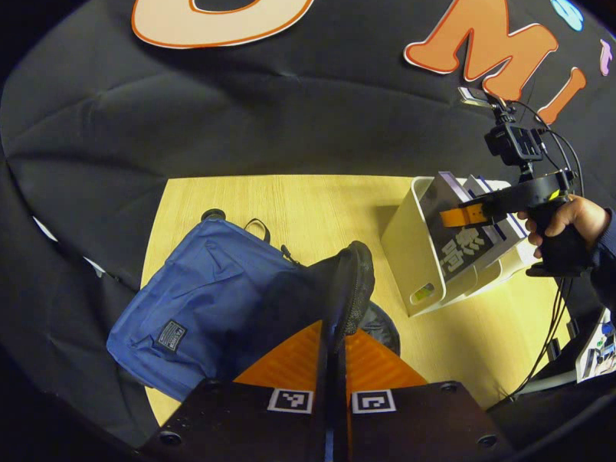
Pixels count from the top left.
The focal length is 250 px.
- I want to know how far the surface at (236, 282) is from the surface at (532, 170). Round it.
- 16 inches.
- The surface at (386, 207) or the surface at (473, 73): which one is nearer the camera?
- The surface at (473, 73).
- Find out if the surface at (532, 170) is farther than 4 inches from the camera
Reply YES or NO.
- YES.
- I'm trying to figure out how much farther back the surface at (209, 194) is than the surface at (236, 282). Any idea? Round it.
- 10 inches.
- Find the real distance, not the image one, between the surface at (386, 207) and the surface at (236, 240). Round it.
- 17 inches.
